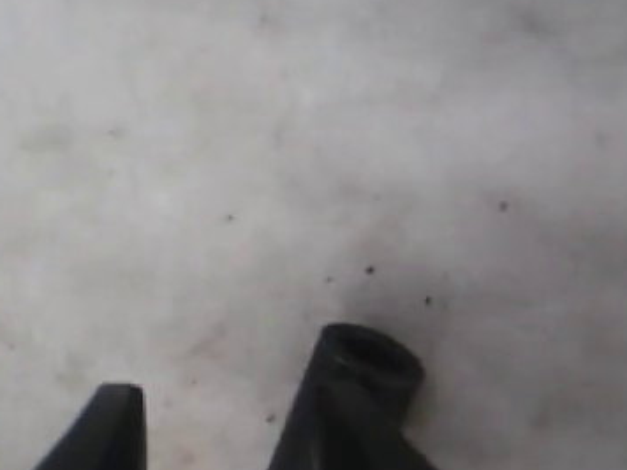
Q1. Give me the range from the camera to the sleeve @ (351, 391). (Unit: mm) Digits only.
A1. 113

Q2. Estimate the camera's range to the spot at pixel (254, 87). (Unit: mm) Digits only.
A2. 148

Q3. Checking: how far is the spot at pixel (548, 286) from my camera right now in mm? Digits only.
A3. 145

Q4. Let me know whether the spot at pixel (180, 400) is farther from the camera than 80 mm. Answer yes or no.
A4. Yes.

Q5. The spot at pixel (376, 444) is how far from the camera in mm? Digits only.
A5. 98

